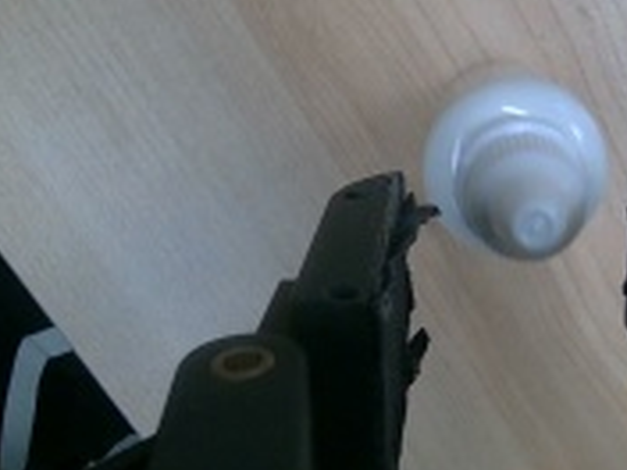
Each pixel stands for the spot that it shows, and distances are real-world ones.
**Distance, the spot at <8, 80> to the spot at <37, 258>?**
roughly 4.2 cm

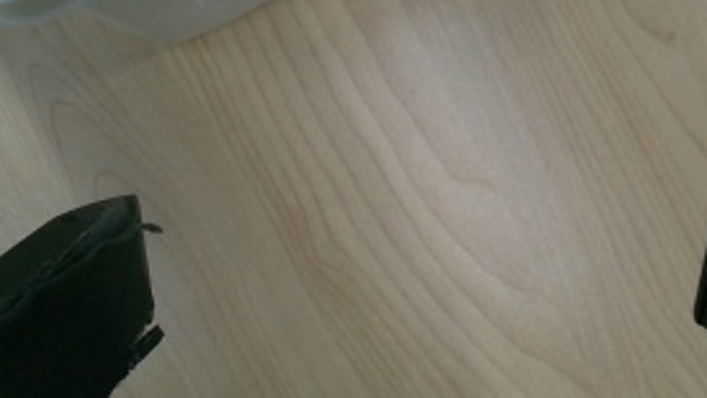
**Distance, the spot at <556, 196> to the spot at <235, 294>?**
roughly 13.4 cm

